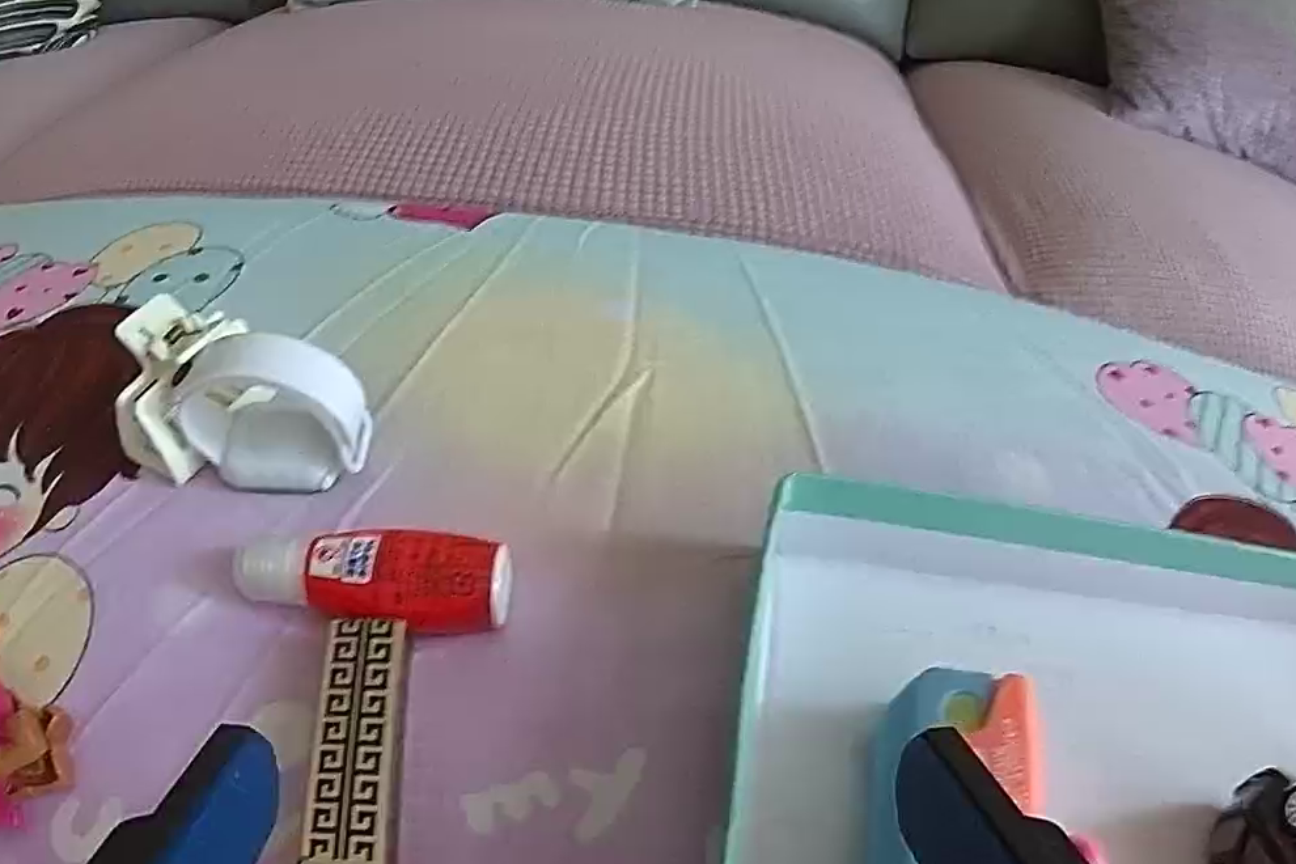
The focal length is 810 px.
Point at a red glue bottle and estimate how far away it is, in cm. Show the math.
Location: (443, 584)
Edge pixels: (369, 617), (376, 531)
Size in the image = √((376 − 369)² + (617 − 531)²) = 86 px
Actual size ≈ 2.3 cm
Distance = focal length × actual size ÷ size in the image = 810 × 2.3 ÷ 86 = 21.7 cm
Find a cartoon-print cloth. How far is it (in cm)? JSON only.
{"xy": [596, 396], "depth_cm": 26.5}
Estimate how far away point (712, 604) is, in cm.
21.4
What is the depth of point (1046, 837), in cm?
8.0
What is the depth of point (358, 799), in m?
0.17
